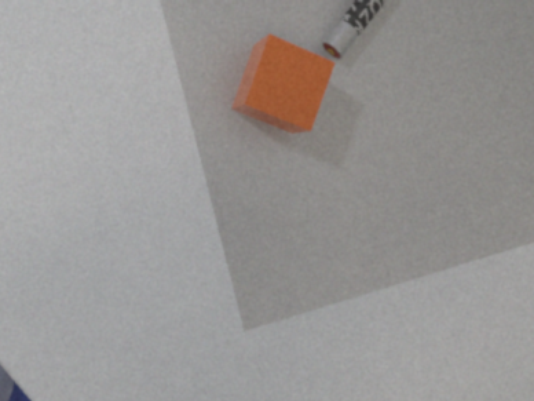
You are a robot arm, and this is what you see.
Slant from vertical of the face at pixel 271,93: 90°
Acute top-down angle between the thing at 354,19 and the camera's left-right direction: 51°
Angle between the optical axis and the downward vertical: 14°
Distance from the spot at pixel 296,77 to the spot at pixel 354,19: 6.0 cm
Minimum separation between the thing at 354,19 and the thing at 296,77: 1.2 cm
